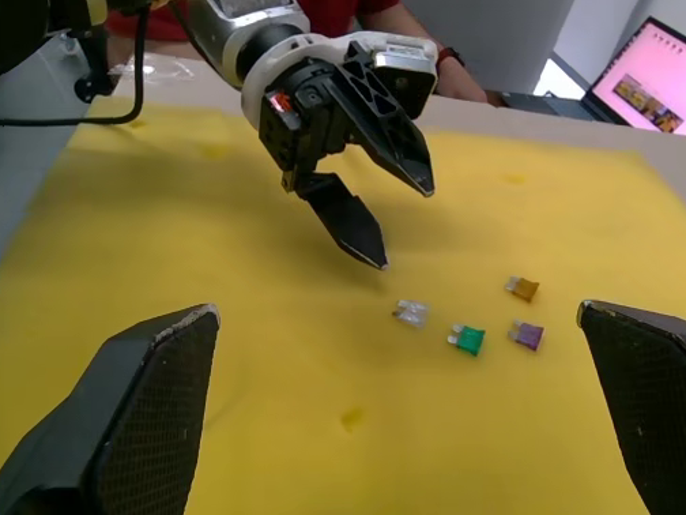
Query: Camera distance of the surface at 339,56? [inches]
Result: 11.7 inches
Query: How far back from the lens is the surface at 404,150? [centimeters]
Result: 26.5 centimeters
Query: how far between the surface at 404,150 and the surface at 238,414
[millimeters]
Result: 146 millimeters
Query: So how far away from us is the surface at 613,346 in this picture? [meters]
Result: 0.092 meters
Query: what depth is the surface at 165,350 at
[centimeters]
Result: 7.6 centimeters
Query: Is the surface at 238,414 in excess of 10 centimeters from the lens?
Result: Yes
